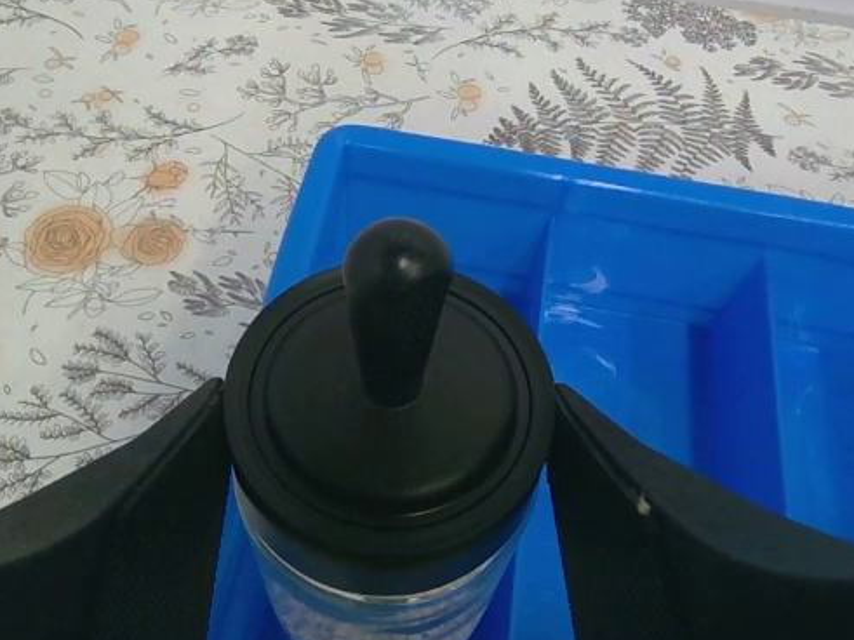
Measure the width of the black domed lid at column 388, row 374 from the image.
About 5.9 cm.
